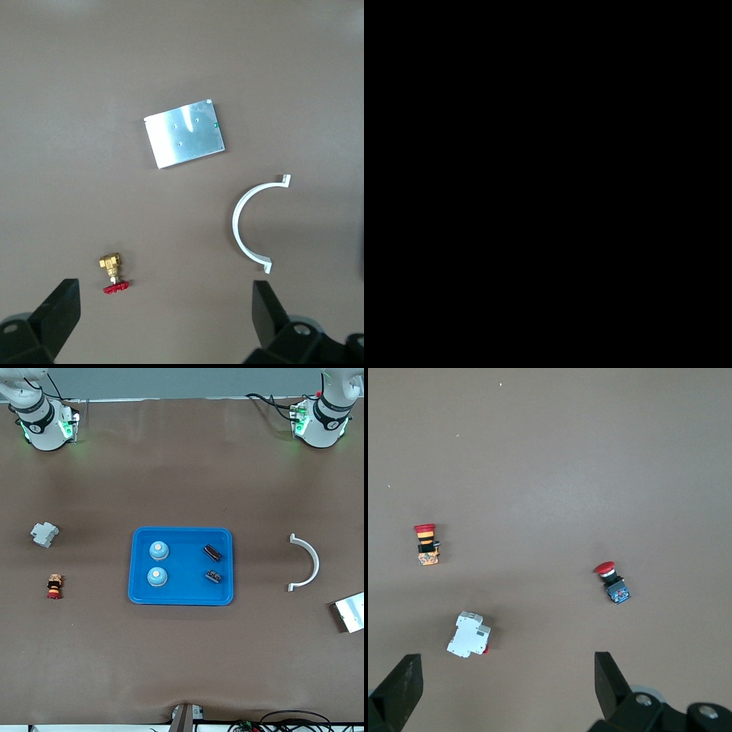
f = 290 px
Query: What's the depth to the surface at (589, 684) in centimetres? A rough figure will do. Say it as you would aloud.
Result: Sixty-one centimetres.
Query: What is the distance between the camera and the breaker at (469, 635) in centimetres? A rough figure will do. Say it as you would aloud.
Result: Fifty-four centimetres.
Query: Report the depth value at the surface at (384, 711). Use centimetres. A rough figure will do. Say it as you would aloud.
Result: Eleven centimetres.
